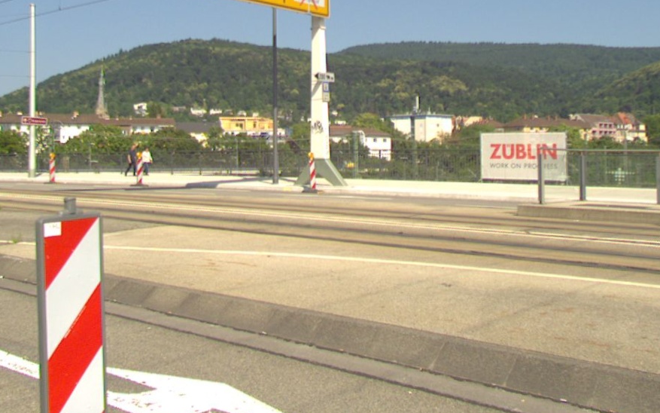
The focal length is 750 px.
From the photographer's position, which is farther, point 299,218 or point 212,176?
point 212,176

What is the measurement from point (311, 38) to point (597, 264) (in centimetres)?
2220

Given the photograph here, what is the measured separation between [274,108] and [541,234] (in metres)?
21.2

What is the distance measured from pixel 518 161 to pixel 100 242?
21.4 metres

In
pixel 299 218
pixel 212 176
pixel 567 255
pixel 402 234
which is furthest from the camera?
pixel 212 176

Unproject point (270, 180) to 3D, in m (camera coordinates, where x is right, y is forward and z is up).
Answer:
(-2.93, 36.65, 1.25)

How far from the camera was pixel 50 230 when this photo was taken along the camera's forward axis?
11302mm

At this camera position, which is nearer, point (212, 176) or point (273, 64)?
point (273, 64)

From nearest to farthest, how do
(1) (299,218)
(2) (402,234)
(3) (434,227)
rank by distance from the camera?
(2) (402,234)
(3) (434,227)
(1) (299,218)

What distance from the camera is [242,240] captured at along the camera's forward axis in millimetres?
10145

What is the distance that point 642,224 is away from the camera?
12.2 metres

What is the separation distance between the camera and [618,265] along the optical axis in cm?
790

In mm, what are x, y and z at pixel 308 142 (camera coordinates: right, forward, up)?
(-851, 29073, 2438)

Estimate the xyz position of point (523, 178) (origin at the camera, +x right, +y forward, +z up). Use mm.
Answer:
(7260, 28590, 1042)

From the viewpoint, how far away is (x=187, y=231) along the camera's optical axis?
11215 millimetres

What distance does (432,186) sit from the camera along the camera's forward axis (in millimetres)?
29634

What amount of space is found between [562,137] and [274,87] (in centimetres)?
1135

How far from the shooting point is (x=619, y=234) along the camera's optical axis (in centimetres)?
1103

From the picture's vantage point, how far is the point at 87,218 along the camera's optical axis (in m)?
13.4

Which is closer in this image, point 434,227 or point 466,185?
point 434,227

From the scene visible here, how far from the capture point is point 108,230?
11.5m

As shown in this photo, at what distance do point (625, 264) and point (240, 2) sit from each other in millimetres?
19492

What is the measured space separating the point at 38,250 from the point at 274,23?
74.0ft
